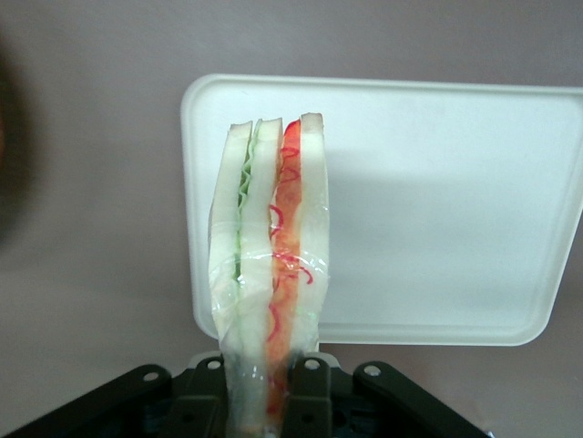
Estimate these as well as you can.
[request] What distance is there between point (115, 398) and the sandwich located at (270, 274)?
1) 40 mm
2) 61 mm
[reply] 2
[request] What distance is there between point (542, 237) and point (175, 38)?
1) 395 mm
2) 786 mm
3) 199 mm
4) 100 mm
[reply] 1
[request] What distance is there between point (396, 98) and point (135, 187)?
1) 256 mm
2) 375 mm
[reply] 1
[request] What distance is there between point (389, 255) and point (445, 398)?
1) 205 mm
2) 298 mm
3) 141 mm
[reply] 1
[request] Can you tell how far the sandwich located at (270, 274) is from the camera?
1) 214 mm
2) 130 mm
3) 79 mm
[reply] 2
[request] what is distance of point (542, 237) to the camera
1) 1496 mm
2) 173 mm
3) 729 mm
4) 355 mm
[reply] 4
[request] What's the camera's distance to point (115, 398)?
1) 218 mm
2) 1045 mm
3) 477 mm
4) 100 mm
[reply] 4
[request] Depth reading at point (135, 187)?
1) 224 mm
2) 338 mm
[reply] 2
